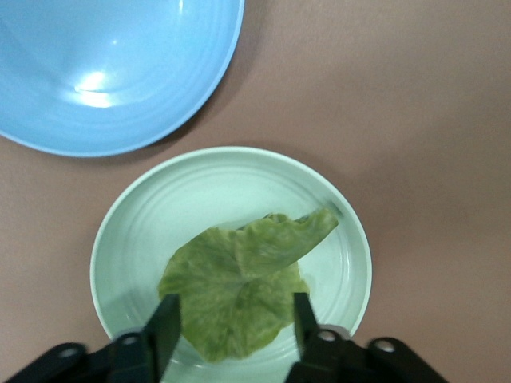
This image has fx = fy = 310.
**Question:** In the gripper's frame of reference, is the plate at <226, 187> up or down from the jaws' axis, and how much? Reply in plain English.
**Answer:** Offset is 2.3 inches up.

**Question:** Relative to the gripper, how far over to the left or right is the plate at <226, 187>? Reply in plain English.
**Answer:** I'd say 0.4 inches left.

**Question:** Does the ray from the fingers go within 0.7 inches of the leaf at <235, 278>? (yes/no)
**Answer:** Yes.

